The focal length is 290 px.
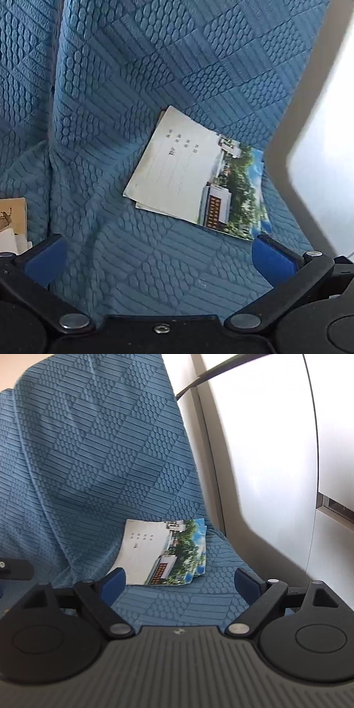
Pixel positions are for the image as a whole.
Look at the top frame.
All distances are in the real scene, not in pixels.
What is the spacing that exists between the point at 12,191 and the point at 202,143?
28.8cm

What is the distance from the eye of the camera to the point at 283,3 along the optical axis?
32.8 centimetres

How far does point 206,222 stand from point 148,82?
20.2 cm

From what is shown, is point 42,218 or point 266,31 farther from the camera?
point 266,31

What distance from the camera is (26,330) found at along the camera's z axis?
0.174ft

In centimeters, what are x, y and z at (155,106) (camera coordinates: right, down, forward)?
(-3.1, -10.3, 42.5)

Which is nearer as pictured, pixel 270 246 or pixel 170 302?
pixel 270 246

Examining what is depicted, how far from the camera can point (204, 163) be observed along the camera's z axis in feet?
1.469

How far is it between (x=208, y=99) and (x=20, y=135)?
0.276 metres

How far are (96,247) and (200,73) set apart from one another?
0.261 meters

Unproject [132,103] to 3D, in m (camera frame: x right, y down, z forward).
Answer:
(-0.061, -0.101, 0.394)

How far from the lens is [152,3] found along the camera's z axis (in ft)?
0.955

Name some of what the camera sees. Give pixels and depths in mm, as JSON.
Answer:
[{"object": "thin booklet", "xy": [193, 173], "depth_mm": 432}]

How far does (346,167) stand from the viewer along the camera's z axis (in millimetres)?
454

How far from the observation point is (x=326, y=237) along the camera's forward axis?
494 millimetres

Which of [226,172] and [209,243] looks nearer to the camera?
[209,243]

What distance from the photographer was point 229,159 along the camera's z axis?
1.538 ft

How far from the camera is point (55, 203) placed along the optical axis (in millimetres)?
334
